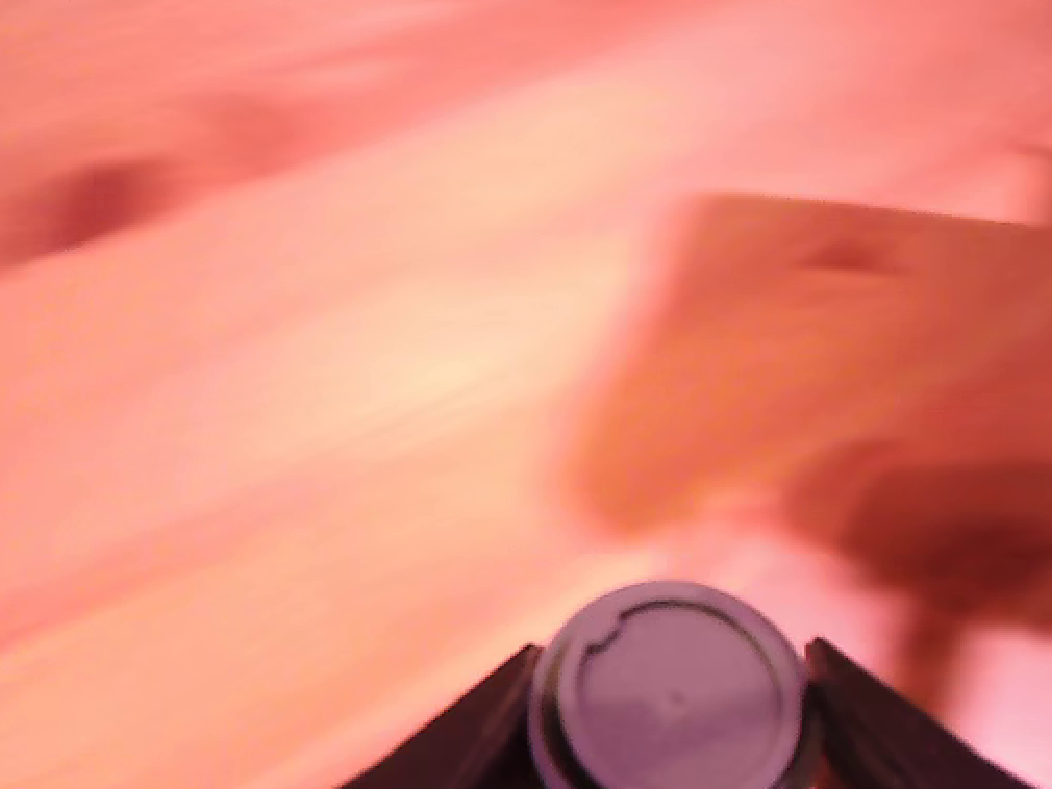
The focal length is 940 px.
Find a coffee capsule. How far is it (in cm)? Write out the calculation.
Location: (669, 727)
Opposite edges: (534, 759), (805, 701)
Span in pixels = sqrt((805 - 534)^2 + (759 - 701)^2) = 277 px
Real span ≈ 3.2 cm
Distance from the camera = focal length * real span / span in pixels = 940 * 3.2 / 277 = 10.9 cm
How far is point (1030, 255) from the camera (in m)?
0.249
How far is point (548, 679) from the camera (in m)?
0.112
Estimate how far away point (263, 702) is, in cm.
17.5
